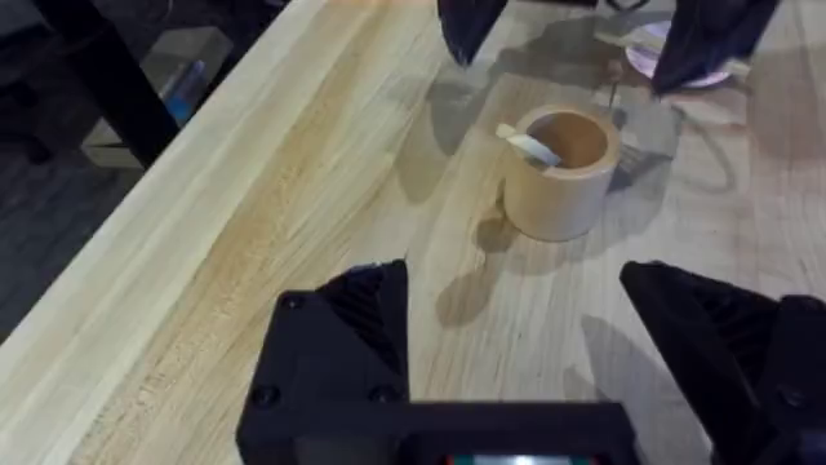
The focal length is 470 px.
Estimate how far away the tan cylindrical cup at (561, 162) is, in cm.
27.0
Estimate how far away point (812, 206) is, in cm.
28.5
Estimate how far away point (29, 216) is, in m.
1.532
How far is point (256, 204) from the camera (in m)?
0.324
